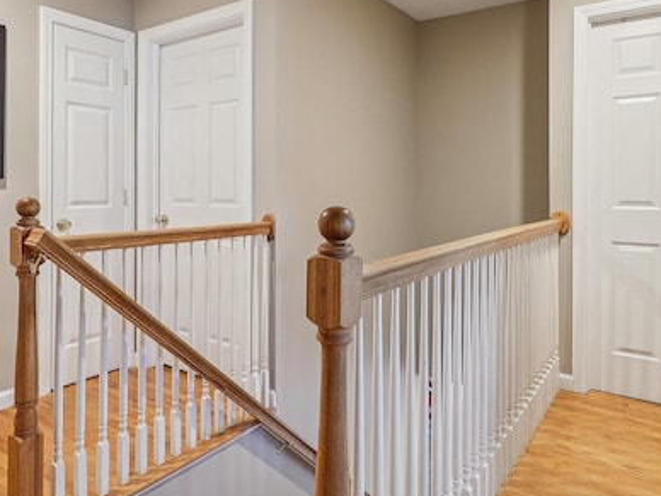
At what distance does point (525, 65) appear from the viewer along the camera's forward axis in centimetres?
366

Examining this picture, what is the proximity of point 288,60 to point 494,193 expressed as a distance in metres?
1.87

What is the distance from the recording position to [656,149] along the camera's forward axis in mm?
2747

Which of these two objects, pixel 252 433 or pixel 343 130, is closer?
pixel 252 433

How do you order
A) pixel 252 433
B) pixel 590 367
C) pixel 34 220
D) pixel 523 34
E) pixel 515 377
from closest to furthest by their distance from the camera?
pixel 34 220 → pixel 515 377 → pixel 252 433 → pixel 590 367 → pixel 523 34

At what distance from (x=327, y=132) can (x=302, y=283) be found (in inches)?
35.4

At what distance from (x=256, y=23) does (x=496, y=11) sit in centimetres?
192

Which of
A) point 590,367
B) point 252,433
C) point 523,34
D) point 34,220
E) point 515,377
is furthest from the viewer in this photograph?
point 523,34

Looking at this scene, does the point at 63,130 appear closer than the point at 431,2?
Yes

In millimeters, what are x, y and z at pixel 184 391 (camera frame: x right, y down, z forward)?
(-802, 778, 2919)

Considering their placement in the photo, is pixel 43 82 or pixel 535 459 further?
pixel 43 82

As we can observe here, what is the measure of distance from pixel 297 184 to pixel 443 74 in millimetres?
1823

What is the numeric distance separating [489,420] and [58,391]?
139 cm

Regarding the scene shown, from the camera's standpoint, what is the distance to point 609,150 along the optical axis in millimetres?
2855

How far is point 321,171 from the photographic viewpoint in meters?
3.04

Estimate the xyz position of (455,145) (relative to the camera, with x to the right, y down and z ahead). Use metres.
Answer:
(0.92, -0.77, 3.97)

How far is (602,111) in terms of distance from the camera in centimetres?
285

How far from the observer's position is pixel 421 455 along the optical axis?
1374 millimetres

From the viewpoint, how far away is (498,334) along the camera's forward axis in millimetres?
1873

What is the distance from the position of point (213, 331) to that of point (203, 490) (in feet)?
3.33

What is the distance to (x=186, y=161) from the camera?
316 centimetres

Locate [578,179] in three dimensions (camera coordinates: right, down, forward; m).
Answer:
(1.31, -0.37, 2.89)

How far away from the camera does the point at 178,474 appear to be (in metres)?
2.10
